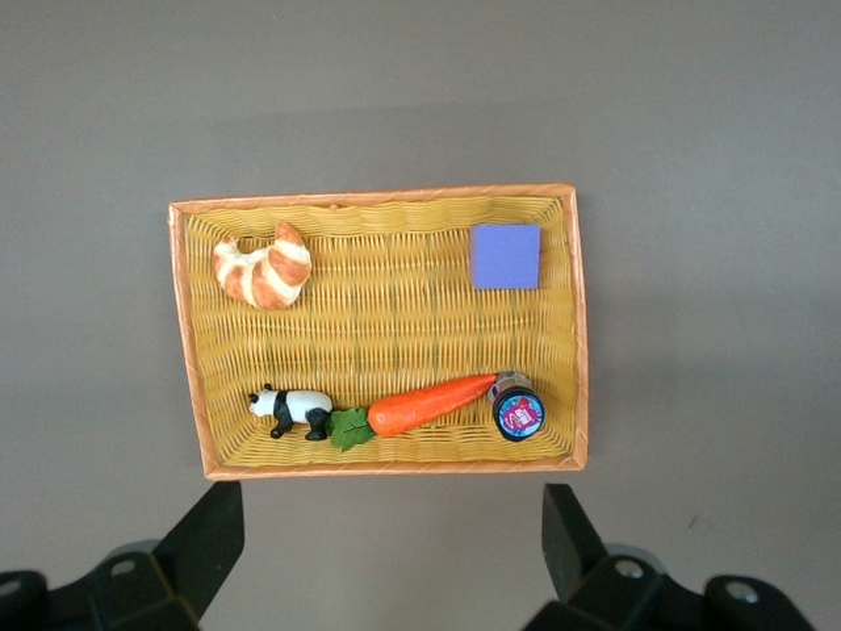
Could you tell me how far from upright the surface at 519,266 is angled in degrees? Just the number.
89
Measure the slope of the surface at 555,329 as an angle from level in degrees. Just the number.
65
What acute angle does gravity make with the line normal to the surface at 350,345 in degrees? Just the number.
0
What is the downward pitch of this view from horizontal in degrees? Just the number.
83
